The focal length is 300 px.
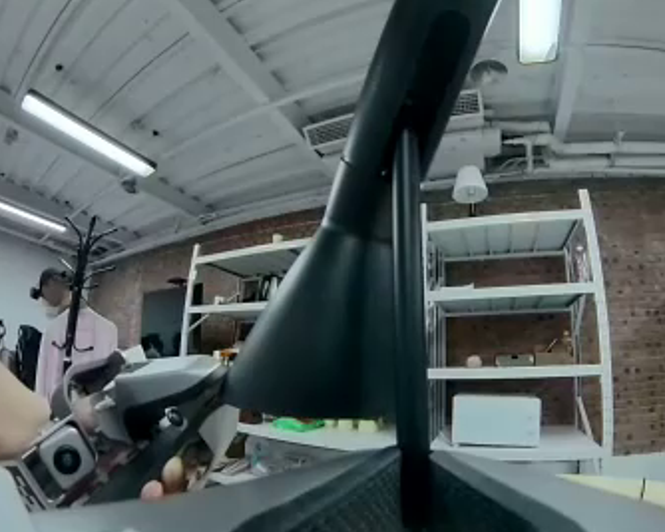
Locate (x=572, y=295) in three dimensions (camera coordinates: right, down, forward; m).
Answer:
(1.328, 0.136, 1.328)

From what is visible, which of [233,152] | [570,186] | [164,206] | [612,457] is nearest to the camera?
[612,457]

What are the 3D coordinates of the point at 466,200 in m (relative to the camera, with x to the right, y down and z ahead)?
(0.809, -0.429, 1.730)

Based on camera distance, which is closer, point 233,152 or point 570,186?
point 570,186

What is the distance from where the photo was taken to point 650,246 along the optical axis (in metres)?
1.418

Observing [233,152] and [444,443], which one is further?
[233,152]

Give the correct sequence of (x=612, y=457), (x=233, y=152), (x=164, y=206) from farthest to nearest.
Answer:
(x=164, y=206) → (x=233, y=152) → (x=612, y=457)

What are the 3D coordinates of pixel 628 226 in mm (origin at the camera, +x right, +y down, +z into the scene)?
(2132, -388, 1551)

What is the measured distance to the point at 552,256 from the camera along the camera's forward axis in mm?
1774

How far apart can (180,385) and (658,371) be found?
8.141ft

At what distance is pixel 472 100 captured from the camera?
164.1 cm

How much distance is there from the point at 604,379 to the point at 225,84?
9.536 ft

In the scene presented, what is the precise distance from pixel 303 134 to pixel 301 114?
15.4cm

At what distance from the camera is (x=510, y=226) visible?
4.987 ft

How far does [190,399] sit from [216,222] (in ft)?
11.993

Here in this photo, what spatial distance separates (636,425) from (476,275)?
1.584m

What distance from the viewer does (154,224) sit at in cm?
434.2

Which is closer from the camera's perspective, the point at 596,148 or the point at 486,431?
the point at 486,431

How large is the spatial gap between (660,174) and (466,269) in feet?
5.782

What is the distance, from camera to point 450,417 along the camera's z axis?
1.802 metres

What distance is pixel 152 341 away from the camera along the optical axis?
10.255ft

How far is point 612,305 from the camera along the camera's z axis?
147.0 centimetres

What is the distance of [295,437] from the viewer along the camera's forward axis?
5.606ft
